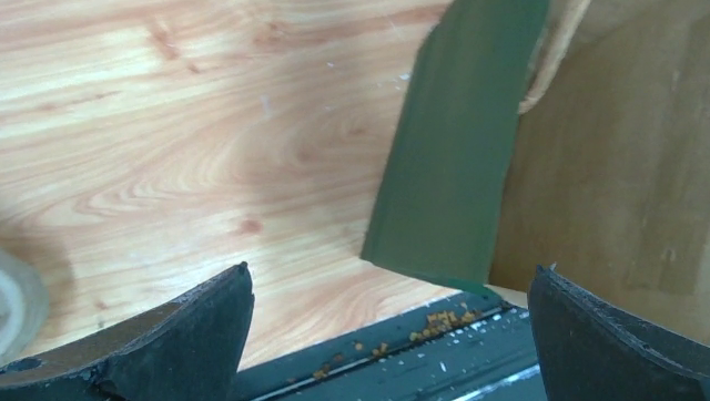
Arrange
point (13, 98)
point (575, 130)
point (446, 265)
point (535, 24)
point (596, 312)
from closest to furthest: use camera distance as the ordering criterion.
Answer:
point (596, 312)
point (535, 24)
point (446, 265)
point (575, 130)
point (13, 98)

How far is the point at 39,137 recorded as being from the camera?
0.398 m

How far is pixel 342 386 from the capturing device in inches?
16.72

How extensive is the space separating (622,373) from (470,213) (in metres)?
0.122

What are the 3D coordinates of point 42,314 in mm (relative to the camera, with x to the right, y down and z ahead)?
(-214, 79, 343)

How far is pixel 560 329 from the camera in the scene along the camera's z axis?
11.6 cm

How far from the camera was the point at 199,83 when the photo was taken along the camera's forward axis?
42.2cm

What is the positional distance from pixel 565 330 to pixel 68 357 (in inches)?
4.12

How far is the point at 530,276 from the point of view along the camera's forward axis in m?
0.334

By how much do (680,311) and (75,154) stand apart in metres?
0.429

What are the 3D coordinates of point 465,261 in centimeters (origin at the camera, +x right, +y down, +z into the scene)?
(4.6, 2.6, 19.7)

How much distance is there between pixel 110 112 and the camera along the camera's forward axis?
16.08 inches

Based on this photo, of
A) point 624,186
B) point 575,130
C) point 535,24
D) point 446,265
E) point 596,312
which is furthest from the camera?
point 575,130

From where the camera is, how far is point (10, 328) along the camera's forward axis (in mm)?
316

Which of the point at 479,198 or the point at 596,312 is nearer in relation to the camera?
the point at 596,312

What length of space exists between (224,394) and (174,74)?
1.154ft

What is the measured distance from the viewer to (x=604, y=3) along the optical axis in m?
0.318

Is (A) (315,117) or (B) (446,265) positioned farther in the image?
(A) (315,117)

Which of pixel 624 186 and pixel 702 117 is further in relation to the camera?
pixel 624 186

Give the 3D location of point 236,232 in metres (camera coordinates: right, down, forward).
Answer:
(-0.100, 0.028, 0.418)

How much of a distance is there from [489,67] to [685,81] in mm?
117

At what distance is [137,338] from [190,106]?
35.9 cm

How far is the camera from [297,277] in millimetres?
425
